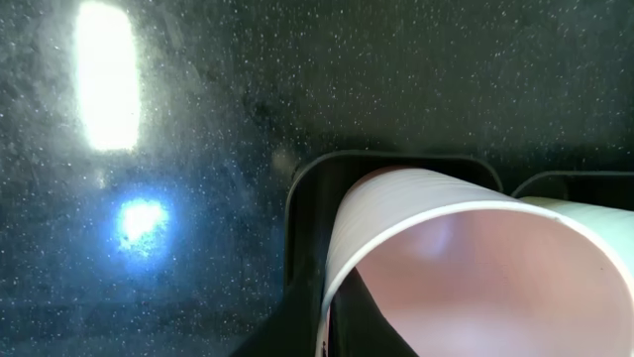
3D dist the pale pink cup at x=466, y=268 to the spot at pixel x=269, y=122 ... 4.1 in
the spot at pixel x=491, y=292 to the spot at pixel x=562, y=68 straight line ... 5.7 in
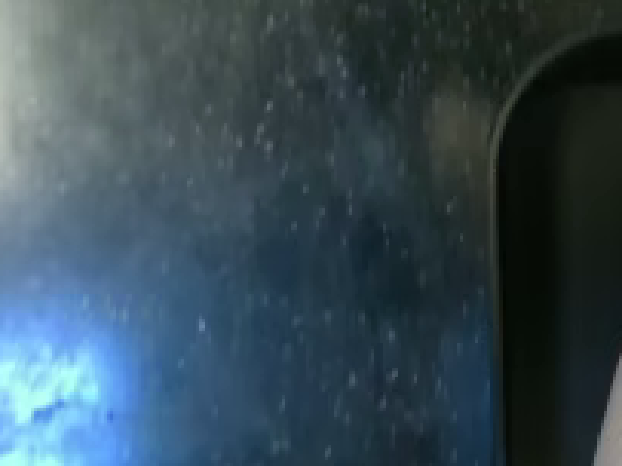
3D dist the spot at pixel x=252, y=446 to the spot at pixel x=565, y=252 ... 2.9 in
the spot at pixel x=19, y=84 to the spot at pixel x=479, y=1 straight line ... 3.3 in
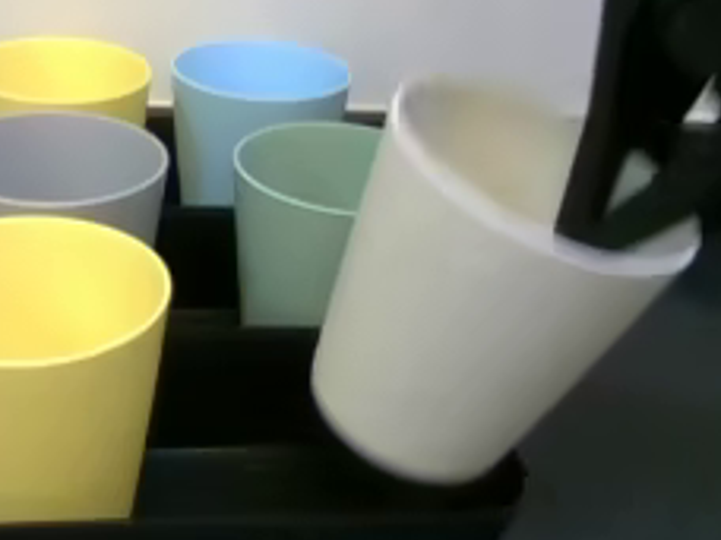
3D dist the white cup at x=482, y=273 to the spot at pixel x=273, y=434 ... 5.3 in
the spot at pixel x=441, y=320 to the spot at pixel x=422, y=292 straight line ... 0.3 in
